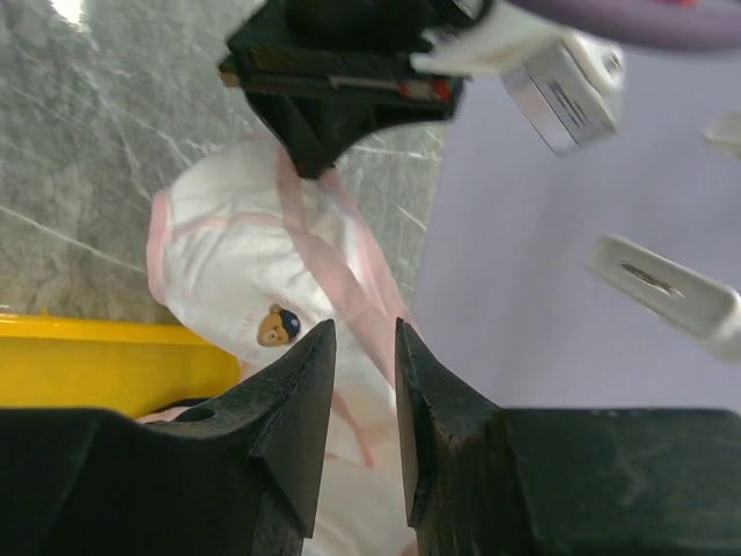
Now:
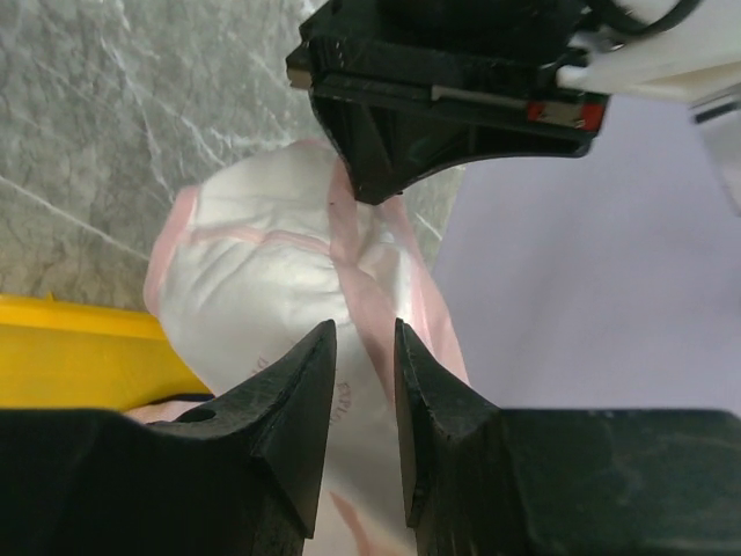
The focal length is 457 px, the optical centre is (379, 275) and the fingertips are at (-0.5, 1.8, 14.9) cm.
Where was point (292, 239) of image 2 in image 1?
[250, 218]
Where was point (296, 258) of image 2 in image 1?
[256, 232]
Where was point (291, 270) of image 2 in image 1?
[253, 242]
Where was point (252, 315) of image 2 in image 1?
[232, 284]
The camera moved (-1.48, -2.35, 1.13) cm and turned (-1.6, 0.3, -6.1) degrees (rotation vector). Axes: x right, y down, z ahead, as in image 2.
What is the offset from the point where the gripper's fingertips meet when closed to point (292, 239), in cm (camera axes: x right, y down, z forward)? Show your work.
In image 1: (250, 218)
Lens distortion: small
Without the rotation = (250, 218) rotated by (1.6, -0.3, 6.1) degrees = (254, 191)
Disparity in y = 191 - 239 = -48 px
Pixels from centre = 191 - 275 = -84 px
Depth = (focal length × move down - pixels from centre × move ahead) / disparity = (457 × (-2.35) - (-84) × 1.13) / (-48) = (-1073.95 - (-94.92)) / (-48) = -979.03 / (-48) = 20.4 cm
Right of the camera = (x - centre x) × depth / focal length = (292 - 379) × 20.4 / 457 = -3.9 cm
Down from the camera = (y - centre y) × depth / focal length = (239 - 275) × 20.4 / 457 = -1.6 cm
From the fingertips = (right, down, depth) - fingertips = (-3.9, -1.6, 20.4) - (-0.5, 1.8, 14.9) = (-3.4, -3.4, 5.5) cm
Between the fingers? no
